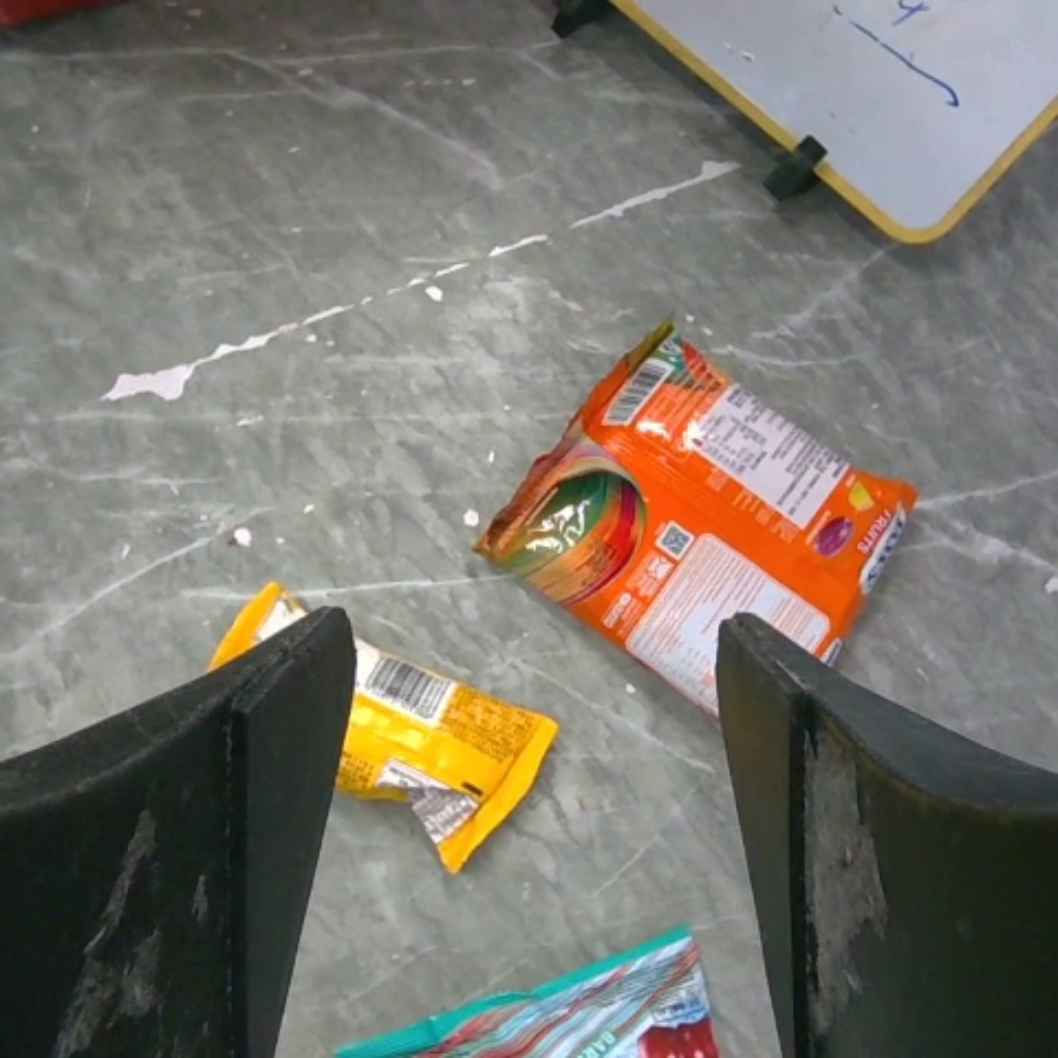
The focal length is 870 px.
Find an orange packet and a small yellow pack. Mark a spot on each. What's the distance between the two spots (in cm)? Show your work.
Orange packet: at (706, 519), depth ~ 34.7 cm
Small yellow pack: at (408, 728), depth ~ 32.1 cm
Offset in the image plane ~ 13.8 cm
Depth offset = 34.7 - 32.1 = 2.6 cm
Distance = sqrt(offset in the image plane**2 + depth offset**2) = sqrt(13.8**2 + 2.6**2) = 14.0 cm
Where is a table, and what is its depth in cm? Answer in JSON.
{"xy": [534, 651], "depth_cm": 35.8}
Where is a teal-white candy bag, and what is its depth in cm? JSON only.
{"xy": [552, 1026], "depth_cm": 29.9}
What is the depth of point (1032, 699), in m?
0.38
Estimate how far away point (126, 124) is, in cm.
41.7
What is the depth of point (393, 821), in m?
0.33
